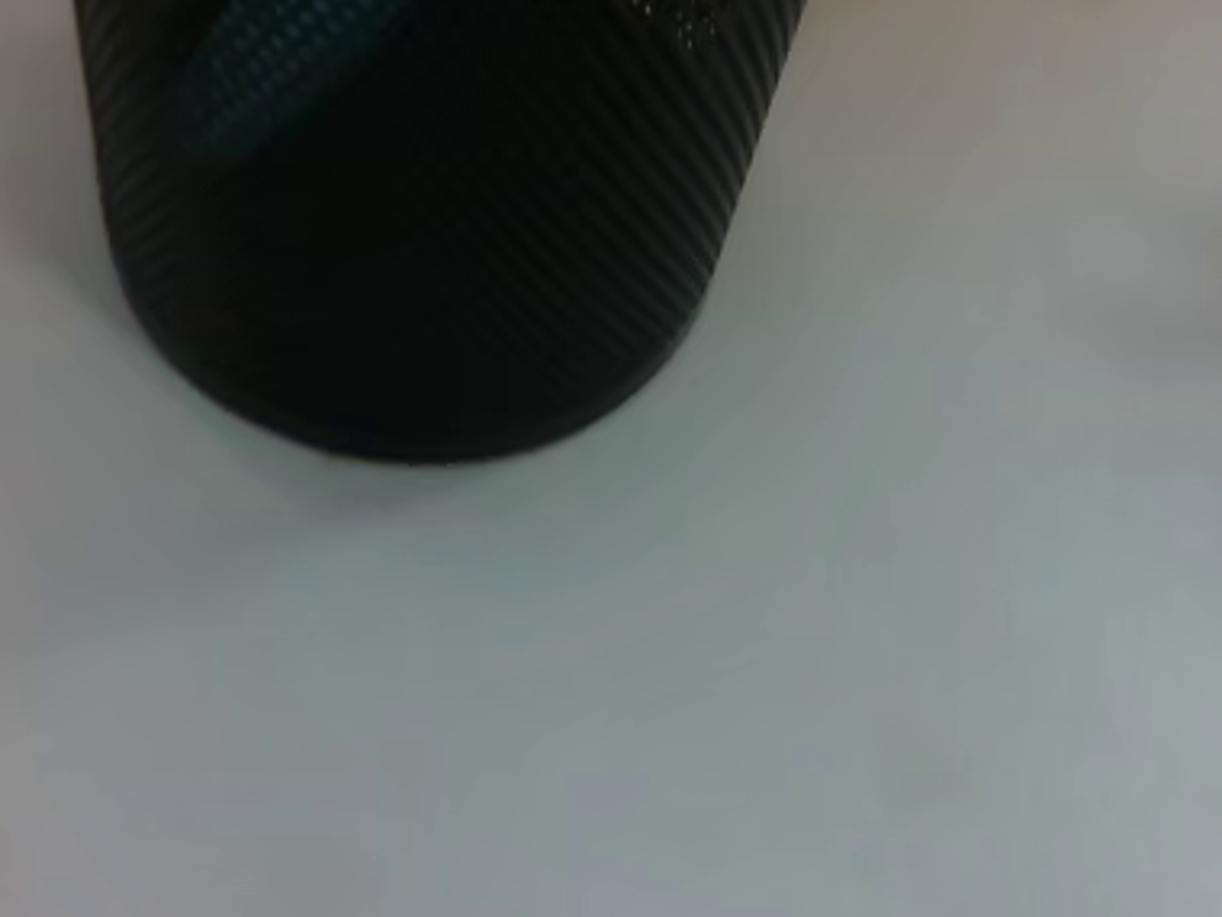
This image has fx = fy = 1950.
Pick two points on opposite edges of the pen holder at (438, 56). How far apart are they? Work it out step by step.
Physical size ≈ 7.3 cm
Edge pixels: (91, 102), (766, 102)
Apparent size = 766 - 91 = 675 px
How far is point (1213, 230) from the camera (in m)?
0.269
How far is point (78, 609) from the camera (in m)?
0.224
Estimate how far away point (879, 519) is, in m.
0.242
